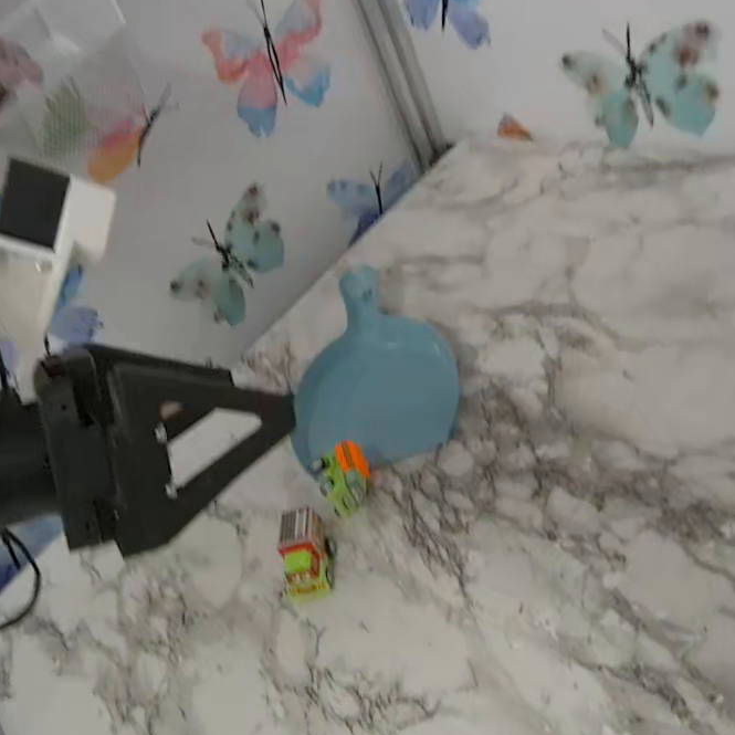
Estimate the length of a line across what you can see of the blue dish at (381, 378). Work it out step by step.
Real size ≈ 12.7 cm
Edge pixels: (308, 368), (457, 368)
Size in pixels = 457 − 308 = 149 px
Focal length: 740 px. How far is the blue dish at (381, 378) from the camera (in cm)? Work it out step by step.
Distance from the camera = focal length × real size / size in pixels = 740 × 12.7 / 149 = 63.1 cm
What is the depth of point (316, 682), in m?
0.464
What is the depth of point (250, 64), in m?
0.749
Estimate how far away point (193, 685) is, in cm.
50.6
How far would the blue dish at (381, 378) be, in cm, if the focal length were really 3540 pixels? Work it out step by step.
Distance from the camera = focal length × real size / size in pixels = 3540 × 12.7 / 149 = 301.7 cm
